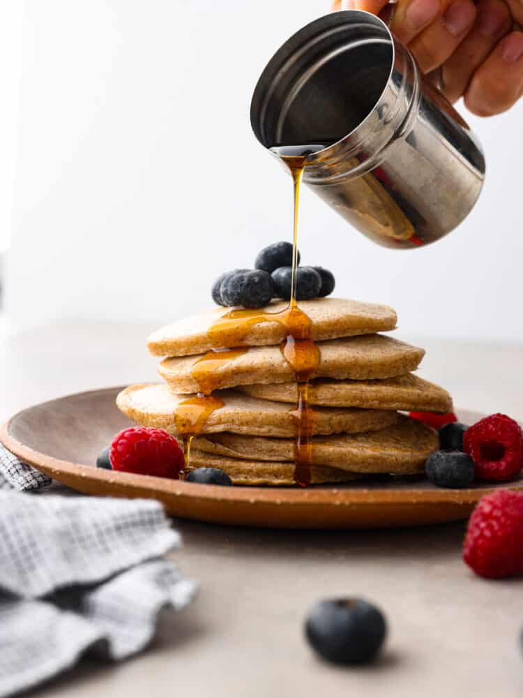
Give the depth of the blueberry at 346,630 relative to the camera. Give it in inches.
=> 11.8 inches
depth from camera for the pancake at 242,413
Give it in inches.
=> 16.3 inches
Which would the camera see as farther away: the raspberry at 147,453 or the point at 72,419?
=> the point at 72,419
Range to the top pancake at 268,327 (inches)?
=> 16.6 inches
I'd like to know the distance between the pancake at 242,413 and the top pancake at 268,327. Give it in inches.
=> 1.1 inches
